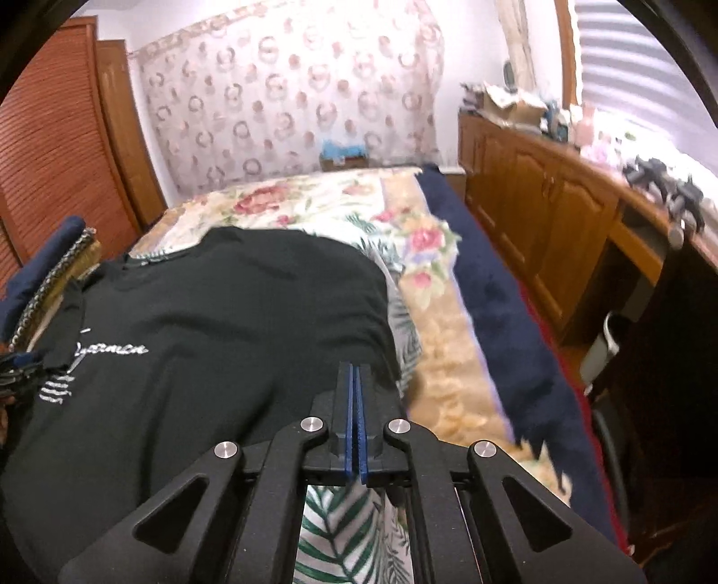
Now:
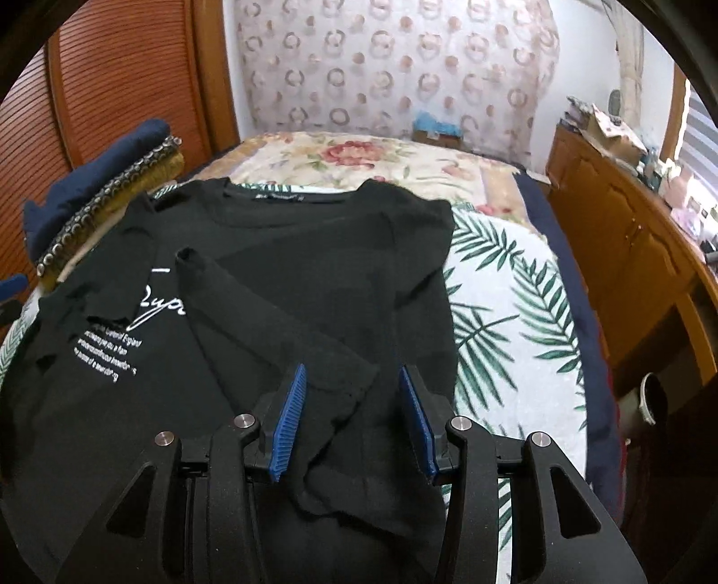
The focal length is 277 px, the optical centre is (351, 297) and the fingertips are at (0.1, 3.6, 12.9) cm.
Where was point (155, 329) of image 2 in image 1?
[83, 366]
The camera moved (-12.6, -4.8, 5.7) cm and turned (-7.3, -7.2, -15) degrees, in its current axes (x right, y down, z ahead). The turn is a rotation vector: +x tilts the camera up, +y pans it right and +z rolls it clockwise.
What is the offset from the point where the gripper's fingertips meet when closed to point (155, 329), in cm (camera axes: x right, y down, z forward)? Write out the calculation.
In image 1: (83, 366)
Lens distortion: too large to triangulate
Estimated depth: about 15.8 cm
Right of the camera: about -13.7 cm
Down from the camera: about 2.2 cm
From the fingertips = (right, down, depth) - fingertips = (-13.7, 2.2, 15.8) - (0.1, 3.6, 12.9) = (-13.8, -1.4, 2.9) cm
Between the fingers? no
